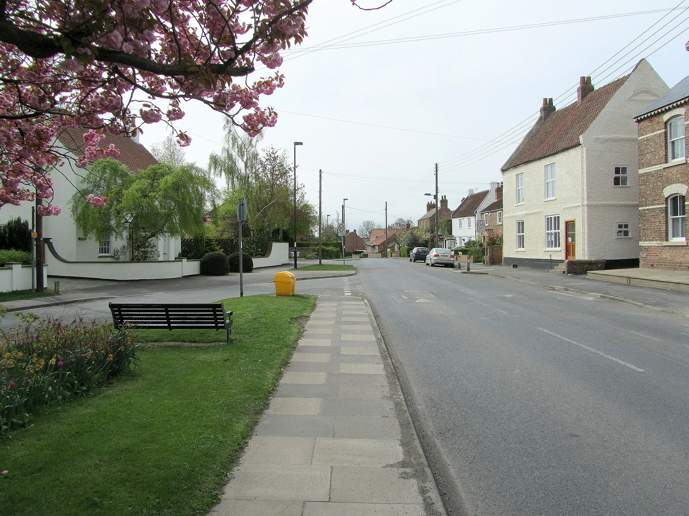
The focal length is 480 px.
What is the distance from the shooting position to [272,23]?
13.1ft

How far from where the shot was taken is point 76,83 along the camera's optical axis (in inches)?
219

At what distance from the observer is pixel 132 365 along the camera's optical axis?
6.58 m

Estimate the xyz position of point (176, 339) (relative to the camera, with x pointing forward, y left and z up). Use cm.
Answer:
(819, 289, -141)

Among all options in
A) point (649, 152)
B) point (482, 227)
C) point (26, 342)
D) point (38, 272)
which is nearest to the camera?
point (26, 342)

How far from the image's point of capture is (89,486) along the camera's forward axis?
3334 mm

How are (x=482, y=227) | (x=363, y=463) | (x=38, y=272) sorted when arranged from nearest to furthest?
(x=363, y=463)
(x=38, y=272)
(x=482, y=227)

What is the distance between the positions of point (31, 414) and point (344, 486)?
319 cm

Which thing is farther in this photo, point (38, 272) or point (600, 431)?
point (38, 272)

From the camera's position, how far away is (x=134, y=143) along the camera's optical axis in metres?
35.9

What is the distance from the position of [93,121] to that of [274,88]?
2083mm

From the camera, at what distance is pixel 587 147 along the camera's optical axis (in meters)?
24.7

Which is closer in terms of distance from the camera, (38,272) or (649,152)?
(38,272)

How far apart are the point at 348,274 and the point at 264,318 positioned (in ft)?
62.5

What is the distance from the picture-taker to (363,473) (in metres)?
3.82

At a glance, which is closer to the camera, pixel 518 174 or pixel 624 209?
pixel 624 209

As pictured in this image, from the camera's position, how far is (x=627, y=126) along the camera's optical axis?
25.0 m

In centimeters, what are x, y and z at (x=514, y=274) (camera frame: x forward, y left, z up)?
(2550, -912, -87)

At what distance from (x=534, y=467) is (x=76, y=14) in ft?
17.7

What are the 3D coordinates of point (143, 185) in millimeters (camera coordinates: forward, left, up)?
(22719, 9599, 3446)

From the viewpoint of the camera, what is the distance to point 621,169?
82.5ft

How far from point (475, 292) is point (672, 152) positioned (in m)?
11.2

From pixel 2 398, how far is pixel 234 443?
2.23 metres
